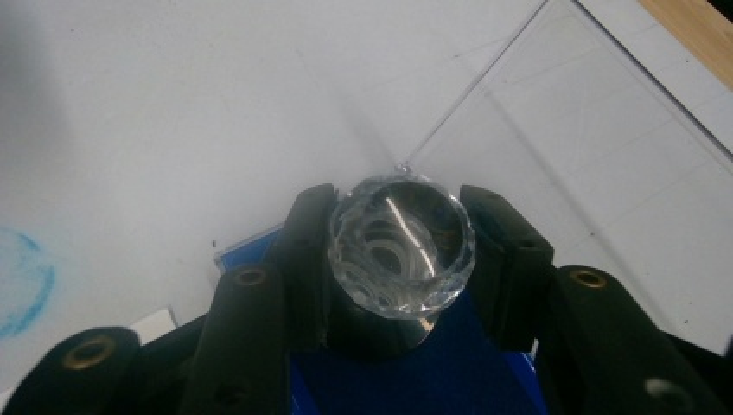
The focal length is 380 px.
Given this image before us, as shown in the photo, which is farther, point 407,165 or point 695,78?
point 695,78

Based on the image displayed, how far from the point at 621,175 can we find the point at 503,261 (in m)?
0.16

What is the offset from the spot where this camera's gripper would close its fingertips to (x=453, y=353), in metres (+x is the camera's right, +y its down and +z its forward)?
(0.023, 0.047, 0.025)

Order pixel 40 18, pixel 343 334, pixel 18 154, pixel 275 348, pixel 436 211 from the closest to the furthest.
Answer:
pixel 275 348 < pixel 436 211 < pixel 343 334 < pixel 18 154 < pixel 40 18

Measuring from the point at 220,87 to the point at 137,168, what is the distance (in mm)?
56

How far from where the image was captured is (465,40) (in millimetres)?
222

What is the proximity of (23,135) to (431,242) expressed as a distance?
0.18 m

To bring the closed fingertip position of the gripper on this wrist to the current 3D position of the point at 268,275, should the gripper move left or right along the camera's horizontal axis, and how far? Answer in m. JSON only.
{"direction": "left", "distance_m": 0.028}

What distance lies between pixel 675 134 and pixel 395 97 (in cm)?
16.4

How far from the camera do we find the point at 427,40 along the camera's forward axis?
0.22 m

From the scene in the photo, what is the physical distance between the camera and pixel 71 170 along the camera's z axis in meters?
0.16

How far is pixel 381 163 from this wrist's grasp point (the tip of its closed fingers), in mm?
74

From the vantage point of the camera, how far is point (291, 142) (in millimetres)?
179

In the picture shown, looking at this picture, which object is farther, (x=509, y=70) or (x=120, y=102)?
(x=509, y=70)

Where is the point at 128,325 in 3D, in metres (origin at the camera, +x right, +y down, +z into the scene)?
(-0.088, 0.044, 0.139)

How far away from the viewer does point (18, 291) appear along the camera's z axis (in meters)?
0.14

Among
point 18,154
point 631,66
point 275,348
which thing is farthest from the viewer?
point 631,66

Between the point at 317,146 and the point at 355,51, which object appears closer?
the point at 317,146

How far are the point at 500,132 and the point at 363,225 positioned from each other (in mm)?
138

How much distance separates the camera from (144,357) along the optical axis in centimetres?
6.2

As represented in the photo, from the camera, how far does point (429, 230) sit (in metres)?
0.09

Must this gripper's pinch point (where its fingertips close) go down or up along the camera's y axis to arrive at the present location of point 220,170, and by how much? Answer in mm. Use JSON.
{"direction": "up", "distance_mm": 23}

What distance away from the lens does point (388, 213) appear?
8.9 cm

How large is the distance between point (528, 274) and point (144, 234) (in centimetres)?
14.6

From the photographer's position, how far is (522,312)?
79mm

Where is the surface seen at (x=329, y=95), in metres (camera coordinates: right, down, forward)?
(-0.019, -0.057, 0.193)

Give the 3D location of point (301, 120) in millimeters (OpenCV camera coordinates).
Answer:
(-31, -43, 185)
